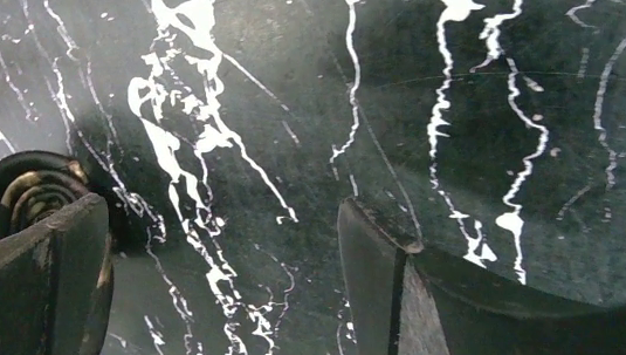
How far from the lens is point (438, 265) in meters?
0.096

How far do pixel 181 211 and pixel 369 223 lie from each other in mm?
144

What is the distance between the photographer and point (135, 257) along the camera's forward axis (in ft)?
0.953

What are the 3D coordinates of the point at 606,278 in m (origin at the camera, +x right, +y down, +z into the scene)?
(0.084, 0.029, 0.160)

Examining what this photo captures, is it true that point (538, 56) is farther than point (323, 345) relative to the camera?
No

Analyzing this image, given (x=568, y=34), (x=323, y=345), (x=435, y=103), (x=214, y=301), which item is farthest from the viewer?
(x=214, y=301)

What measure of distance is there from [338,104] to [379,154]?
21 millimetres

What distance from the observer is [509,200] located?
15.9 cm

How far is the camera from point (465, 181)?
16.2 centimetres

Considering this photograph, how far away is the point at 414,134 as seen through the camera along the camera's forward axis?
0.161 meters

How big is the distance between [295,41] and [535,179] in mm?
81

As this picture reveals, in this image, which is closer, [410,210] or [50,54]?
[410,210]

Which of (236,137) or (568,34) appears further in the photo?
(236,137)

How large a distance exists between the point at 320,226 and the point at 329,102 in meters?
0.056

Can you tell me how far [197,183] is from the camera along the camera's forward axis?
0.736 feet

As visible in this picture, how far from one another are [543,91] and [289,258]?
124mm

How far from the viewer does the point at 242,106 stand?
0.187 metres

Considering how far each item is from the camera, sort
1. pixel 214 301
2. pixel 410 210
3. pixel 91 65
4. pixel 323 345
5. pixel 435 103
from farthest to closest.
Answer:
pixel 214 301, pixel 323 345, pixel 91 65, pixel 410 210, pixel 435 103

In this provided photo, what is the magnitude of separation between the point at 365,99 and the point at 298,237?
74mm

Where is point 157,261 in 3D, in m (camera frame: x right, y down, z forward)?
(-0.088, 0.047, 0.279)

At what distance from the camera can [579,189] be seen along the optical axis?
0.486ft

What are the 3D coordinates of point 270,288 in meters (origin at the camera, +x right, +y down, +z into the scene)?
(-0.020, 0.052, 0.242)

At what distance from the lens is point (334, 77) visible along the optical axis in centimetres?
16.3
